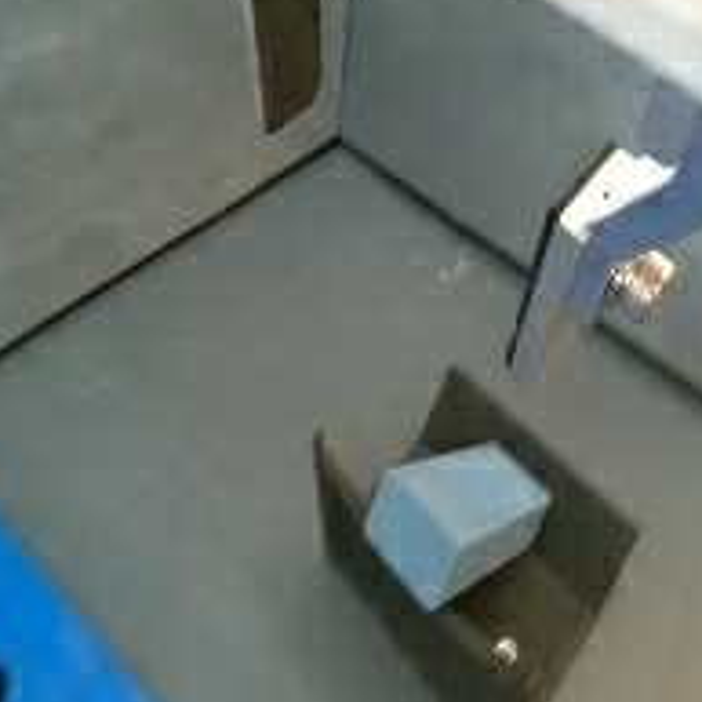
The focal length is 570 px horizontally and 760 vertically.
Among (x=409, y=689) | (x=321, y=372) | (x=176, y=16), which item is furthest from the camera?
(x=176, y=16)

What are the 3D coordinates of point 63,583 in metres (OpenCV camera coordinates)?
(-0.158, 0.096, 0.316)

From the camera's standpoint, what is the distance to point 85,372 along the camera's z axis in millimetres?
405

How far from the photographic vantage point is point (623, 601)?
0.294 metres

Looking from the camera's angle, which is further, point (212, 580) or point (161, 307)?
point (161, 307)

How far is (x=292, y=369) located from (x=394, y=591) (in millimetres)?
164

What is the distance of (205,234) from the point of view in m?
0.488

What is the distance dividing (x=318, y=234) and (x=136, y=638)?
0.274 m

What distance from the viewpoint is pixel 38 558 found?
0.326 meters

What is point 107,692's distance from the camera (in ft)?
0.763

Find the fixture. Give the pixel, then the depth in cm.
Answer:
(543, 645), 27.7 cm

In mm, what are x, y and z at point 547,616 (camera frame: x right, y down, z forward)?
(98, 100, 285)

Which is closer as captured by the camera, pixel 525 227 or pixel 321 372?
pixel 321 372

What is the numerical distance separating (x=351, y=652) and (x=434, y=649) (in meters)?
0.053

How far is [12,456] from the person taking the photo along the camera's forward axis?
367 mm

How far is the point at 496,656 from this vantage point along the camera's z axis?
21.8cm

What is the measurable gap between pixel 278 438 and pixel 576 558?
0.596ft

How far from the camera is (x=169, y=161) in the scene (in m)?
0.473
